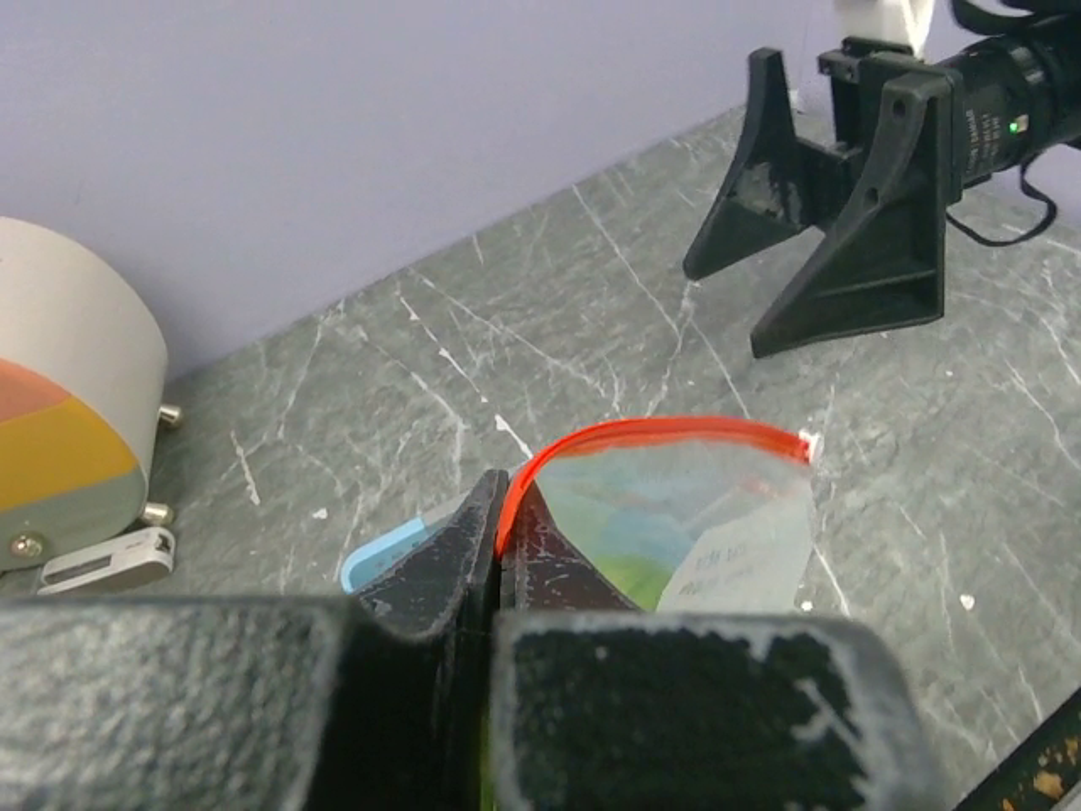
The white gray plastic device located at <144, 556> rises 2.7cm from the countertop.
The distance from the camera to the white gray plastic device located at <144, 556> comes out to 53.8cm.
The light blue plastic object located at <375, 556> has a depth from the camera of 44.1cm.
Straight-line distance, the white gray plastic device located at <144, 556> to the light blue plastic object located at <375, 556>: 23.7cm.
